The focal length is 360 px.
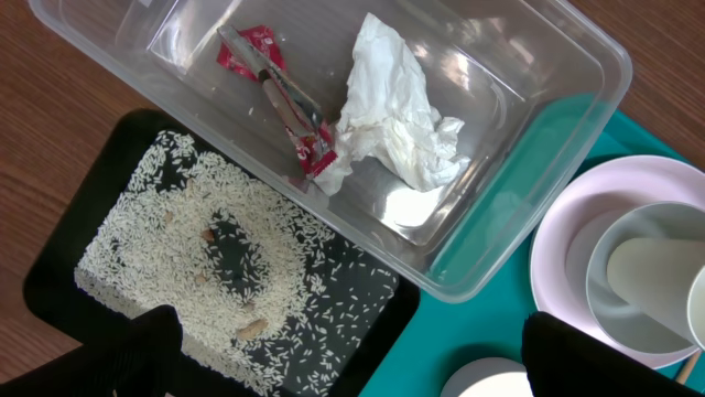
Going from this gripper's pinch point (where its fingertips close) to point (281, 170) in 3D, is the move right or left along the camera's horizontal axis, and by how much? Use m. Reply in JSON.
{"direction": "left", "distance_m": 0.057}

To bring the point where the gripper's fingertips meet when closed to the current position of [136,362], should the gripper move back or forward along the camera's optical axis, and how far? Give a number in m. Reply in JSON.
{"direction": "back", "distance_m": 0.019}

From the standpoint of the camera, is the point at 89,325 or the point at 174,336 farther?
the point at 89,325

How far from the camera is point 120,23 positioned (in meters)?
0.267

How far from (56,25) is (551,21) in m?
0.287

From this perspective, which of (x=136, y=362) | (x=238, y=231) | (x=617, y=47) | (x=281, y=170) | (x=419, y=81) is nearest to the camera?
(x=136, y=362)

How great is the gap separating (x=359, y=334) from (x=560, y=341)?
262 millimetres

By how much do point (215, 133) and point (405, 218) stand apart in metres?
0.172

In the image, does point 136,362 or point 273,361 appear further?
point 273,361

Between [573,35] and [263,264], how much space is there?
28.1 cm

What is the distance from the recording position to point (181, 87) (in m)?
0.292

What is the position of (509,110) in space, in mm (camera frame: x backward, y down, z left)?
(-306, -76, -133)

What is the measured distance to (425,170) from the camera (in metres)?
0.277

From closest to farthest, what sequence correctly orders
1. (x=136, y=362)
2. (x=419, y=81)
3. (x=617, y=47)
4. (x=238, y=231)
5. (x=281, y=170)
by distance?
(x=136, y=362) < (x=617, y=47) < (x=419, y=81) < (x=281, y=170) < (x=238, y=231)

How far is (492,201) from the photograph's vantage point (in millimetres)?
298

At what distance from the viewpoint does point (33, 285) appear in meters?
0.303

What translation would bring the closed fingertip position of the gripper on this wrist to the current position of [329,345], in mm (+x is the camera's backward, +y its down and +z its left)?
(-227, 98, 21)

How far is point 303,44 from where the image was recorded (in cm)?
29.8

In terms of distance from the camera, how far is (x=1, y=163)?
1.006 feet

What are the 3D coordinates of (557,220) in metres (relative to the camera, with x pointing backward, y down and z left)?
(-0.304, 0.018, -0.174)

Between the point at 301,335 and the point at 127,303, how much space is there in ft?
0.518

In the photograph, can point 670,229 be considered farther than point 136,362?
Yes

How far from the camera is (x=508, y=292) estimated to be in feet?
1.058

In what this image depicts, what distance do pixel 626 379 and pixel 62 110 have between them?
0.399 metres

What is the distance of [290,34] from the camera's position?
0.975 feet

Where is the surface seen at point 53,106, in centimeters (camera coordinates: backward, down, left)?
(-30.4, -8.0, 25.8)

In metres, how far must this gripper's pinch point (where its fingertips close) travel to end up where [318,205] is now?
0.128
